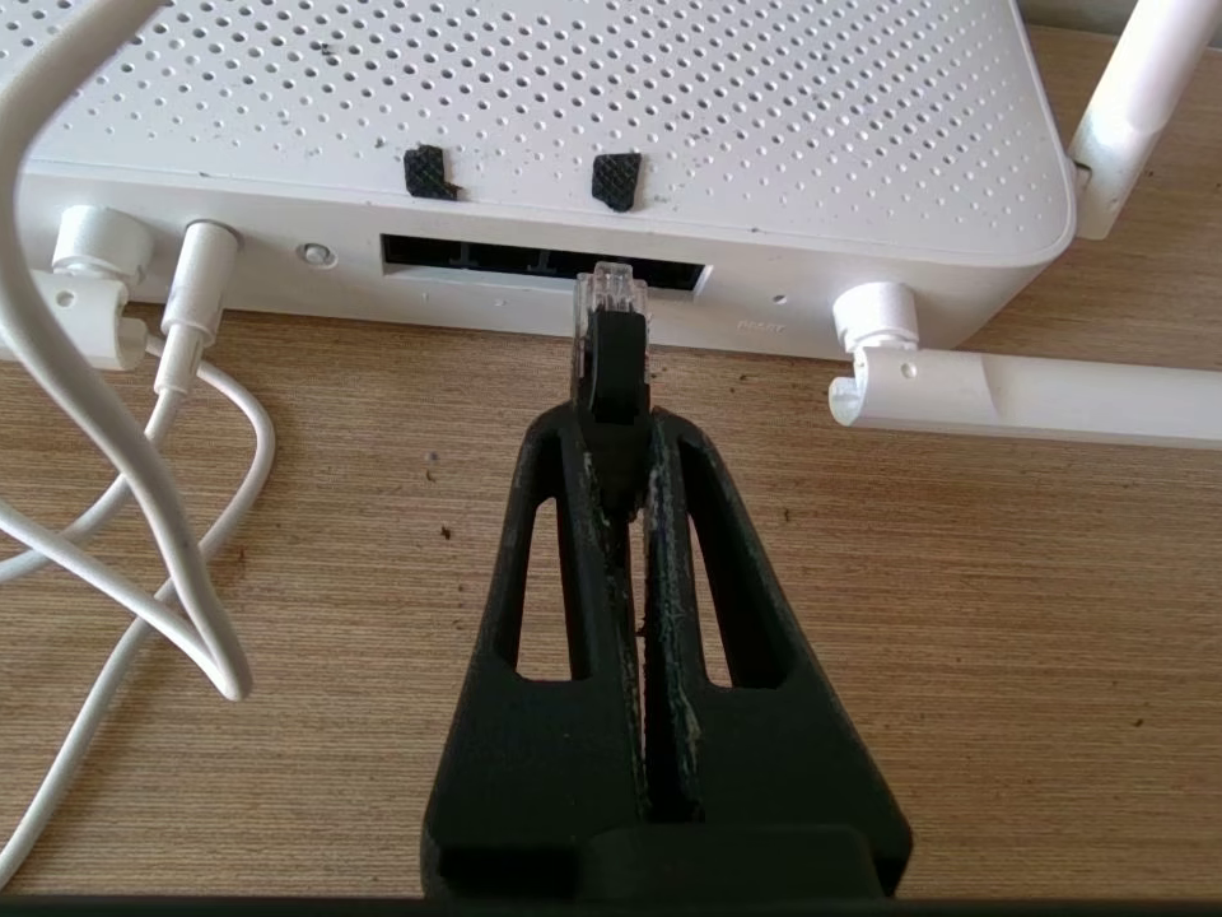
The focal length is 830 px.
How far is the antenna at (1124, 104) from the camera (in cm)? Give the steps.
True span ≈ 1.3 cm
Endpoints: (1096, 90), (1165, 125)
Span in pixels = √((1165 - 1096)² + (125 - 90)²) = 77 px
Distance from the camera = focal length × true span / span in pixels = 830 × 1.3 / 77 = 14.0 cm
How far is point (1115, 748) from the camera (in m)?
0.142
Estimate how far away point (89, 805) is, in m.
0.121
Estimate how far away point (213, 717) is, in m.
0.128
